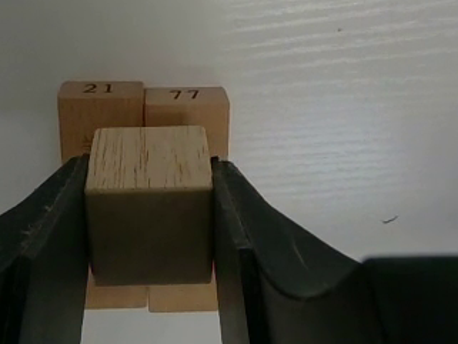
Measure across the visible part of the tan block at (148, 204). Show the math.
True size ≈ 3.7 cm
Opposite edges: (147, 129), (151, 283)
Size in pixels = sqrt((151 - 147)^2 + (283 - 129)^2) = 154 px
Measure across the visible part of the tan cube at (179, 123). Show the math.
True size ≈ 2.5 cm
Opposite edges: (144, 123), (229, 123)
Size in pixels = 229 - 144 = 85 px
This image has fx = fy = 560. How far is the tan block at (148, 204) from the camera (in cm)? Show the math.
Distance from the camera = focal length * true size / size in pixels = 560 * 3.7 / 154 = 13.5 cm
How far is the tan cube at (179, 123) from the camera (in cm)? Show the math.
Distance from the camera = focal length * true size / size in pixels = 560 * 2.5 / 85 = 16.5 cm
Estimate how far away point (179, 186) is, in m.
0.123
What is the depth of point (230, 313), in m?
0.099
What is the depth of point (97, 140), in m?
0.141
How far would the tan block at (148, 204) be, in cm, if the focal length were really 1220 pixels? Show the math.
Distance from the camera = focal length * true size / size in pixels = 1220 * 3.7 / 154 = 29.3 cm
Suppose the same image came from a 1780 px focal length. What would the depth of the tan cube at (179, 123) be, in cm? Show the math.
Distance from the camera = focal length * true size / size in pixels = 1780 * 2.5 / 85 = 52.4 cm
